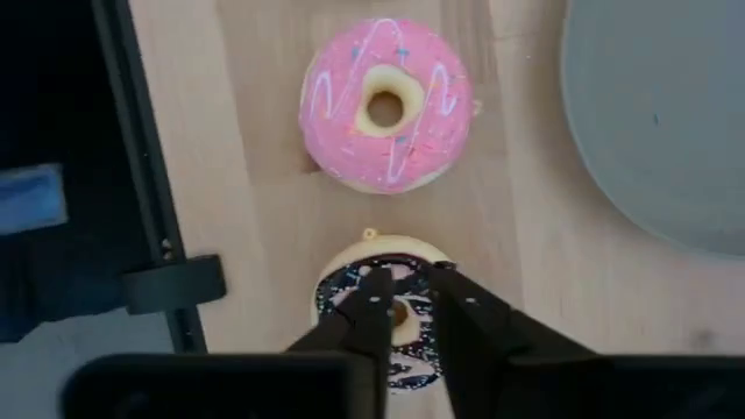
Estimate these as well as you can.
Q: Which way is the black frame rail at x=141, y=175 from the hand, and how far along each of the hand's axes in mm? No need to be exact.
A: left 138 mm; up 3 mm; forward 101 mm
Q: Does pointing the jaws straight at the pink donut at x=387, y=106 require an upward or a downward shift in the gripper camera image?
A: up
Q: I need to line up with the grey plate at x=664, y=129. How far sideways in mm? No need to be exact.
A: right 140 mm
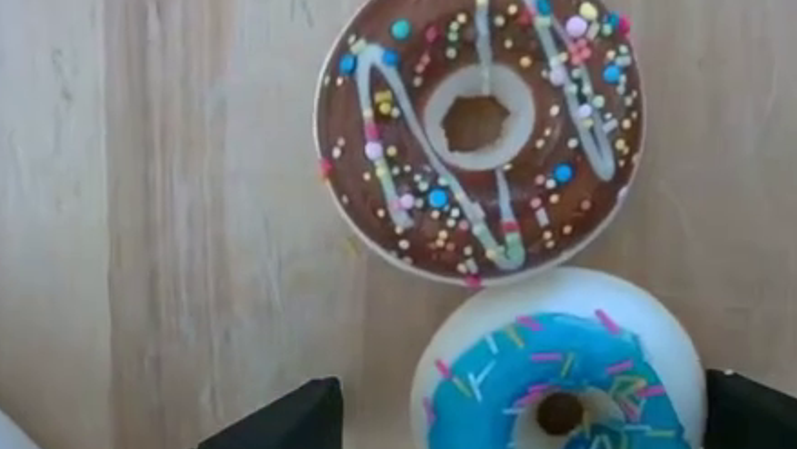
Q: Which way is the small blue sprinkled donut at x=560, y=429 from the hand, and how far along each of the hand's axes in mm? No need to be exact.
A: right 6 mm; down 3 mm; back 10 mm
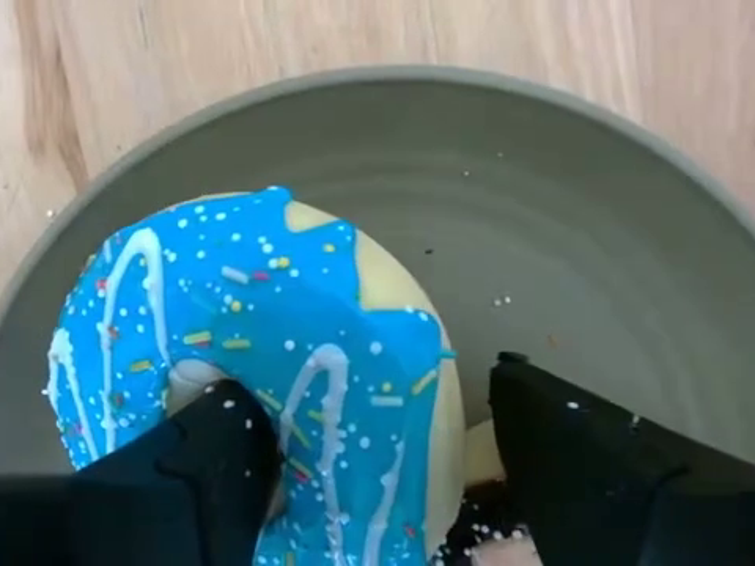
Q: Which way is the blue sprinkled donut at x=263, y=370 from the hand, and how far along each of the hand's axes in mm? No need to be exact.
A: left 22 mm; up 13 mm; back 22 mm
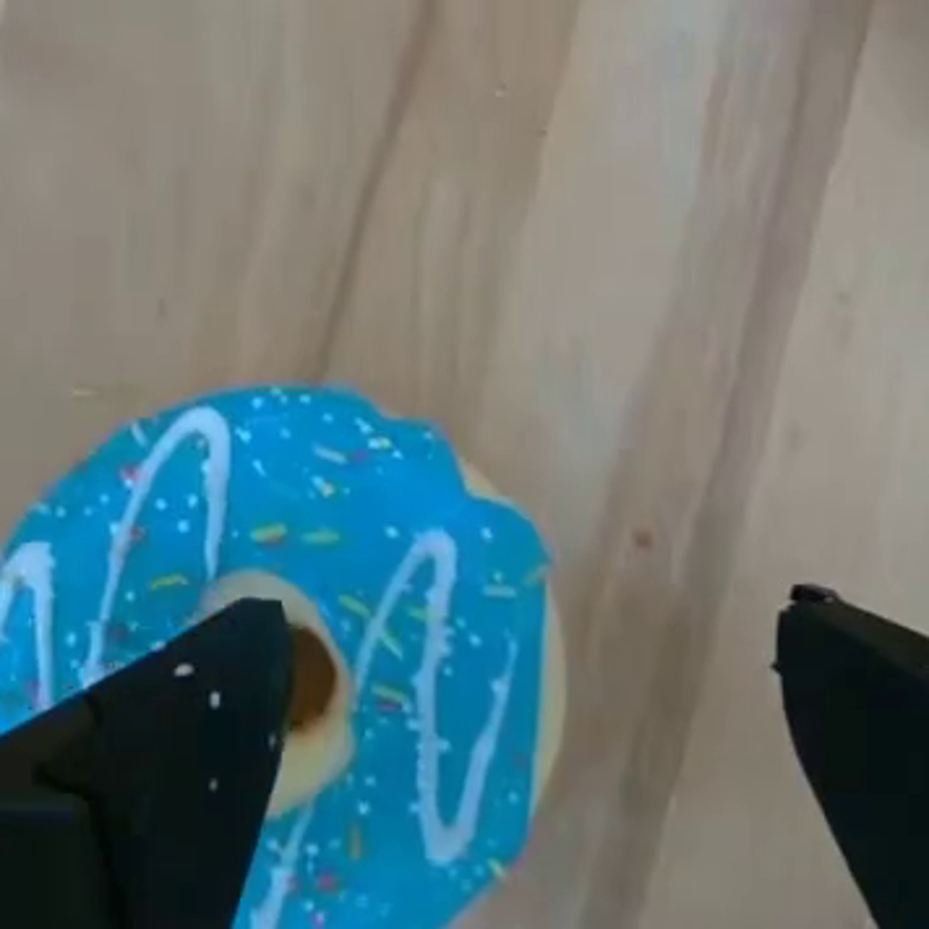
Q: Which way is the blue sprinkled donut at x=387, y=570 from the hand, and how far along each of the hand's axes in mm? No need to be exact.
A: left 19 mm; up 6 mm; forward 1 mm
